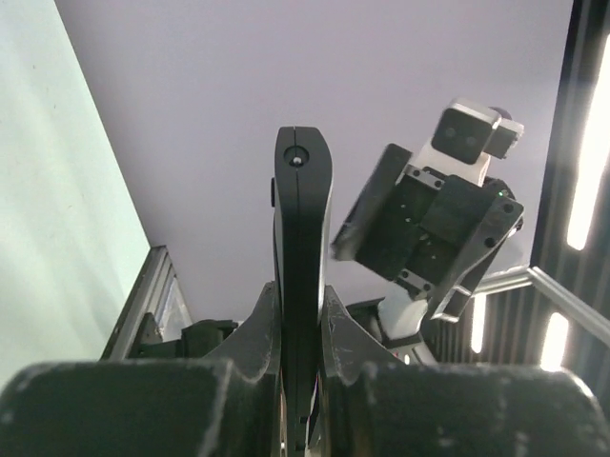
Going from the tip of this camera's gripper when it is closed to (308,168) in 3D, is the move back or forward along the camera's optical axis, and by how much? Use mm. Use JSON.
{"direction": "back", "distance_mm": 62}

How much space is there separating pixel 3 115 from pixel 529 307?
3207mm

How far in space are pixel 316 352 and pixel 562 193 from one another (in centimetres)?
273.0

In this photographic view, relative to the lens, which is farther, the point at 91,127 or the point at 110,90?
the point at 110,90

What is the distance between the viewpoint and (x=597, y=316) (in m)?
0.839

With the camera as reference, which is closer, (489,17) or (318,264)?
(318,264)

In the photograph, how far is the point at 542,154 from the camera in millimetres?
867

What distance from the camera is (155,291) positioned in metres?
0.693

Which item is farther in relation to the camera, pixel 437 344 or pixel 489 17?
pixel 437 344

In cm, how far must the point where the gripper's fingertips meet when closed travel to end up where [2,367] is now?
32.4

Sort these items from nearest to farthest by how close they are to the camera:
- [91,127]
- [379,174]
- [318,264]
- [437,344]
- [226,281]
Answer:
[318,264] < [379,174] < [91,127] < [226,281] < [437,344]

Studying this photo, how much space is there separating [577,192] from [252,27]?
223.0 centimetres

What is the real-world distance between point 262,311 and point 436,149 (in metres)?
0.257

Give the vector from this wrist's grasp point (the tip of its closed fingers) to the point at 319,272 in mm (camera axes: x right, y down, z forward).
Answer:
(5, -8, -58)

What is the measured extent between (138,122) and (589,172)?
2.287m

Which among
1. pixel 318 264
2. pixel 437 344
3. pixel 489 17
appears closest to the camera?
pixel 318 264

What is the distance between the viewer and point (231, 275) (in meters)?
0.876

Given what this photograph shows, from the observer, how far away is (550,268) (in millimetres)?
2512

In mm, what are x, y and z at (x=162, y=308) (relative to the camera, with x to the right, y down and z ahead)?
(-280, 148, 710)

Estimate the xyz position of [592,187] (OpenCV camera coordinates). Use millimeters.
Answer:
(1559, -244, 2022)

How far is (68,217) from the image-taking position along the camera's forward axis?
460 mm

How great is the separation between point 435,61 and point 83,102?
625 mm

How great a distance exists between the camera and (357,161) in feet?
2.589

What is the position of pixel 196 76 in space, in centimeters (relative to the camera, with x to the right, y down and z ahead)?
(-20.1, -27.9, 66.6)

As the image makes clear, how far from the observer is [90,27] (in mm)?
606

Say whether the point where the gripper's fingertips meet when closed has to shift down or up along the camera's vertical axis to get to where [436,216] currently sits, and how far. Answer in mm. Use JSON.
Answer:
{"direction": "up", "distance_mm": 29}

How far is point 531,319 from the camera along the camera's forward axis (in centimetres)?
279.8
